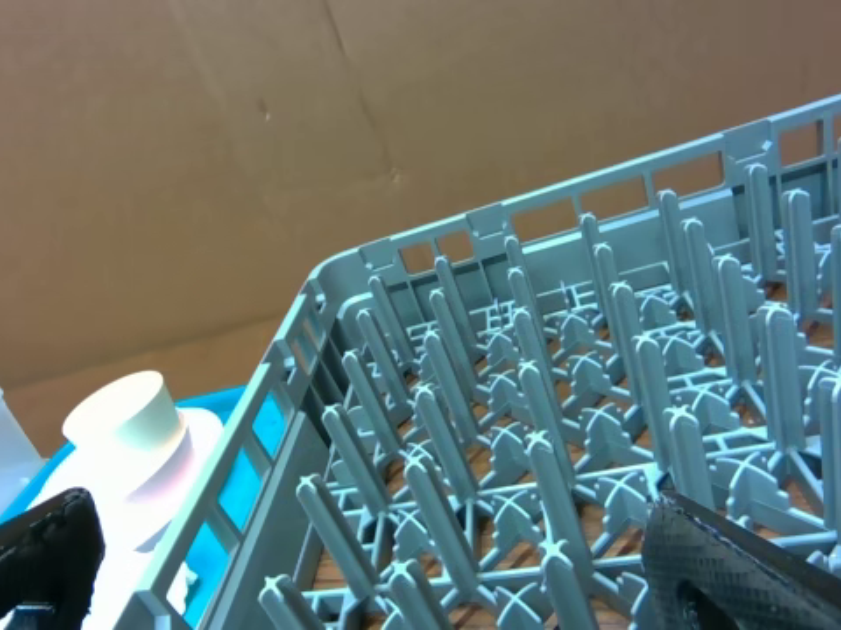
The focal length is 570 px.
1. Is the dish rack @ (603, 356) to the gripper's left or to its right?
That's right.
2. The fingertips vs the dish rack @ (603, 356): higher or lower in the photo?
In the photo, the fingertips appear lower than the dish rack @ (603, 356).
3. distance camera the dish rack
37.6 centimetres from the camera.
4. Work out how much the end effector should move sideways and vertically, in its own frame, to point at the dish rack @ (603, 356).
You'd move 15.3 centimetres right and 11.1 centimetres down.
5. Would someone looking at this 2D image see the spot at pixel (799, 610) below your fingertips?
Yes.
